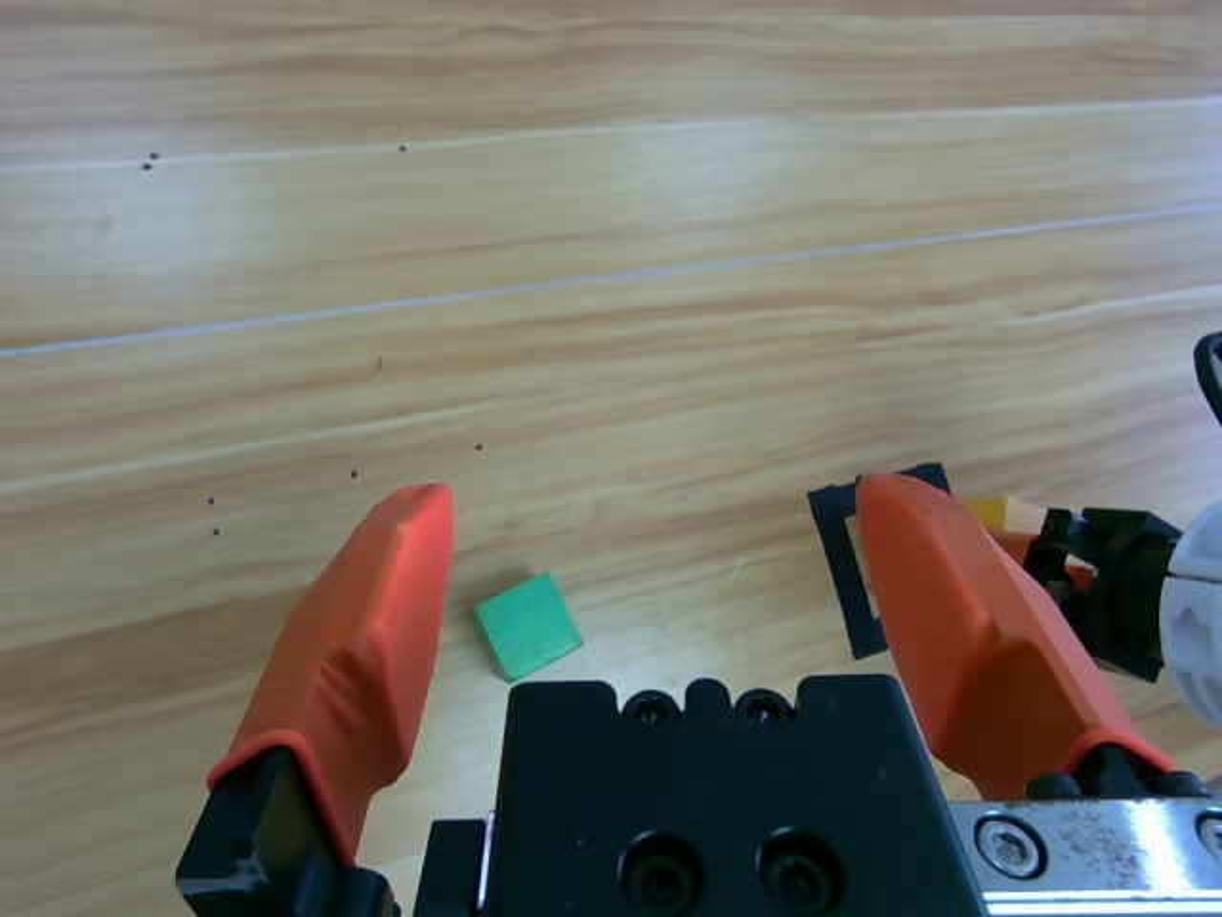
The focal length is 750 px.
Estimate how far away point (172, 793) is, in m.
0.343
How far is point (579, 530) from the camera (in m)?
0.419
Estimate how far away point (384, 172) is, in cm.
43.6
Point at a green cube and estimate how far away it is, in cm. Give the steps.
Location: (527, 625)
Opposite edges: (491, 644), (566, 609)
Span in pixels = √((566 - 491)² + (644 - 609)²) = 83 px
Physical span ≈ 3.9 cm
Depth = focal length × physical span / span in pixels = 750 × 3.9 / 83 = 35.2 cm
